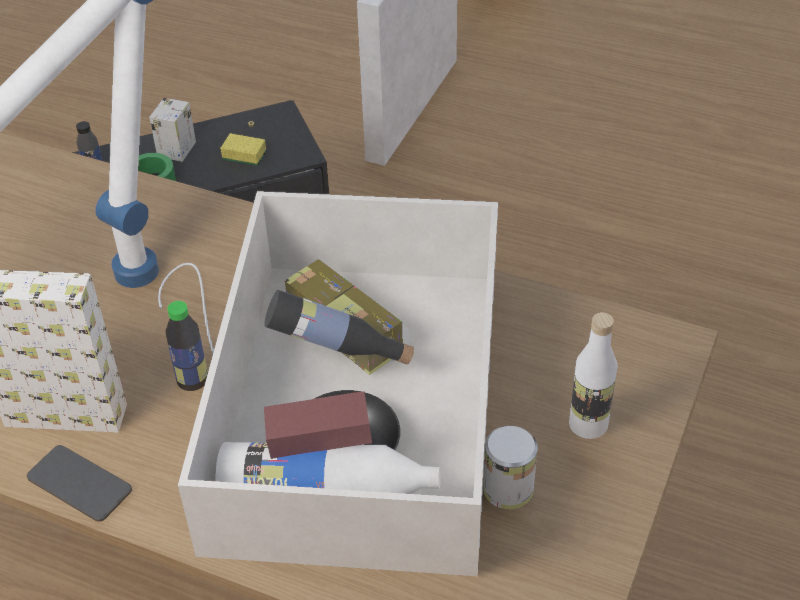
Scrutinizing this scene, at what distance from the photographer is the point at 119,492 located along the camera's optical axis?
181.6 centimetres

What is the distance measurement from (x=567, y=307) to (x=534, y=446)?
1.331 feet

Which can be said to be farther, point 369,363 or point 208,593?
point 208,593

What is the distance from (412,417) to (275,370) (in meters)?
0.24

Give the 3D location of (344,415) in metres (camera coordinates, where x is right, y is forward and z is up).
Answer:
(-0.077, 1.714, -0.161)

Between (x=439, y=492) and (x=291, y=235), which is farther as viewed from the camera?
(x=291, y=235)

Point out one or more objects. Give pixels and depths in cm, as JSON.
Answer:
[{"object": "box", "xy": [56, 355], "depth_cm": 178.6}]

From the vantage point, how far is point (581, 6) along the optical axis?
427.0cm

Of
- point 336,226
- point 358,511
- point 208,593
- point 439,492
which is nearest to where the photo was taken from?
point 358,511

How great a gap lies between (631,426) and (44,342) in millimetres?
887

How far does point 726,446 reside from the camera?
9.558ft

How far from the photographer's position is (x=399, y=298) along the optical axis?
2.10 meters

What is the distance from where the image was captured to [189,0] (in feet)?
14.28

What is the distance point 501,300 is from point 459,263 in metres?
0.10

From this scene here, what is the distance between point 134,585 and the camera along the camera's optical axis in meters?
2.68

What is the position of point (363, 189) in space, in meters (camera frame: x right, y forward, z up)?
(-0.107, 3.604, 0.324)

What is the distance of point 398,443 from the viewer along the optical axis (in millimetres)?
1829

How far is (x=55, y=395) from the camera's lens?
185.3 centimetres
